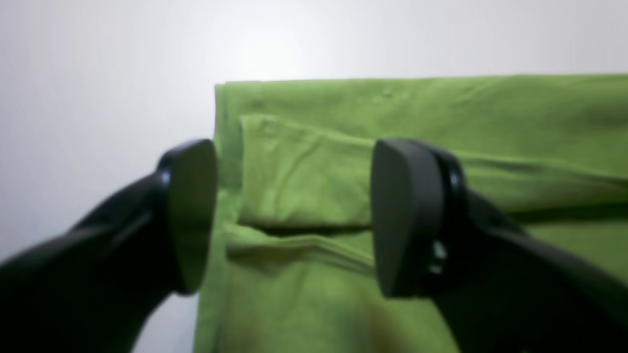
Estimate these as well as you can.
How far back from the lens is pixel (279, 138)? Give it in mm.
About 177 millimeters.
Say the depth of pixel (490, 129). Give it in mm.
About 197 millimeters.
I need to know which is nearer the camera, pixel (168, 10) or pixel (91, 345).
Pixel (91, 345).
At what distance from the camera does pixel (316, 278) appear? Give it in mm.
About 177 millimeters.
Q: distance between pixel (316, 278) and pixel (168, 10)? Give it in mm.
About 177 millimeters.
